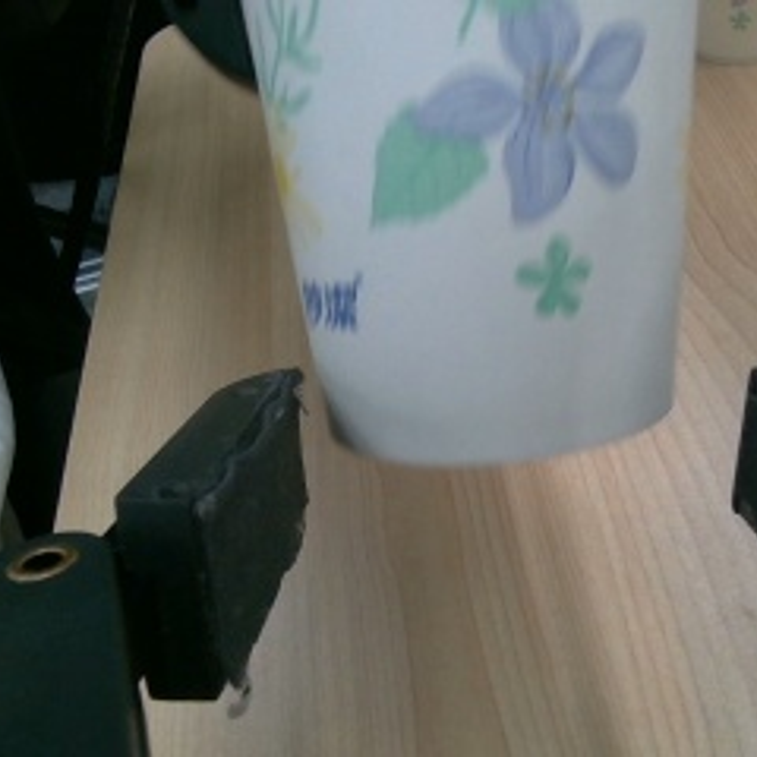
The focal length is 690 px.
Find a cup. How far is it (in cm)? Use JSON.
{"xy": [493, 206], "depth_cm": 8.7}
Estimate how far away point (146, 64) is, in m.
0.41
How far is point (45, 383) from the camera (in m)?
0.35
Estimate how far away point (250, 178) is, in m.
0.33
